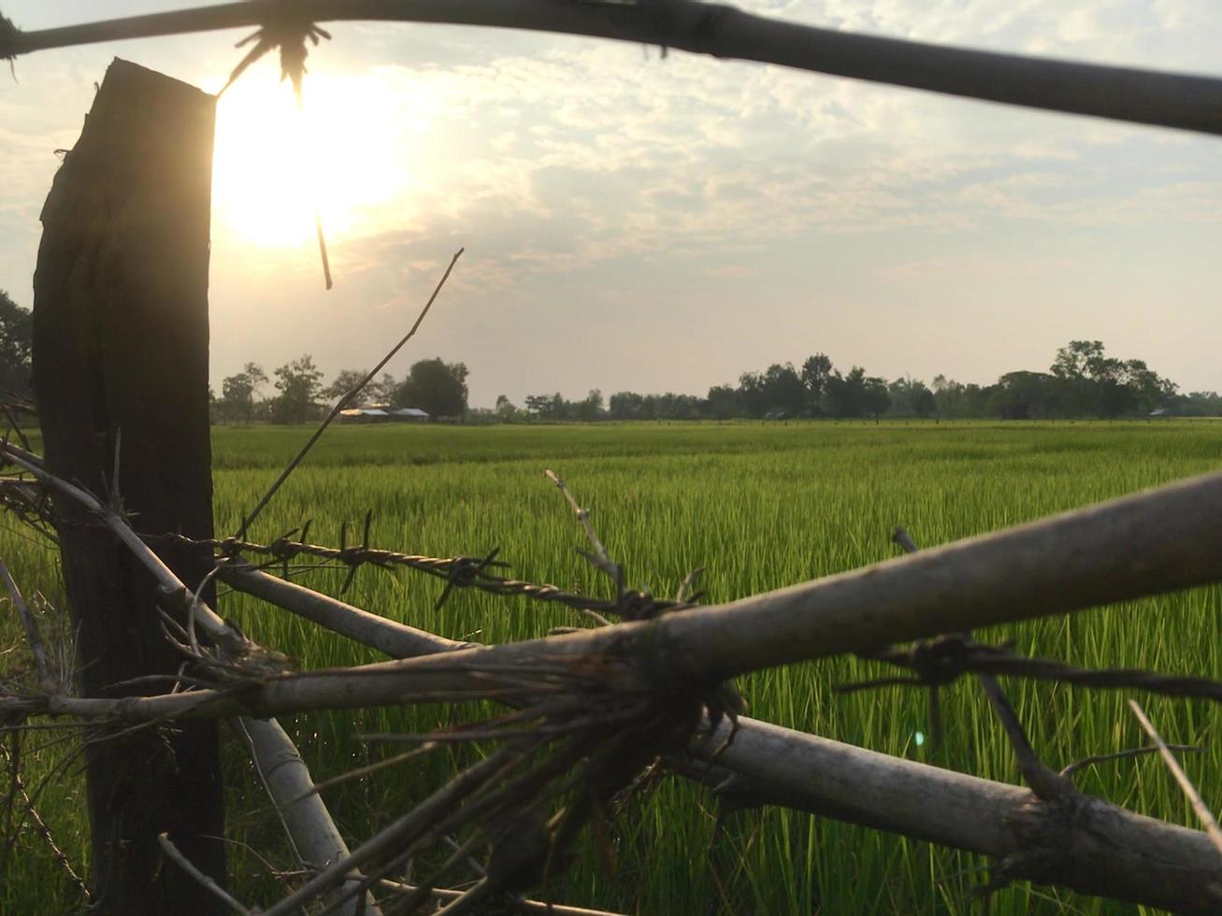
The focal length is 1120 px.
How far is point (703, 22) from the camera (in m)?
0.346
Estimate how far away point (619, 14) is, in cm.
35.7
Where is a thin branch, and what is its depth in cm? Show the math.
Location: (343, 402)
Opposite edges: (236, 536), (461, 248)
Apparent span = √((461 − 236)² + (536 − 248)²) = 365 px
Actual span ≈ 26.5 cm
Depth = focal length × actual span ÷ apparent span = 1120 × 26.5 ÷ 365 = 81.3 cm
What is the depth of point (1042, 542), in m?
0.315
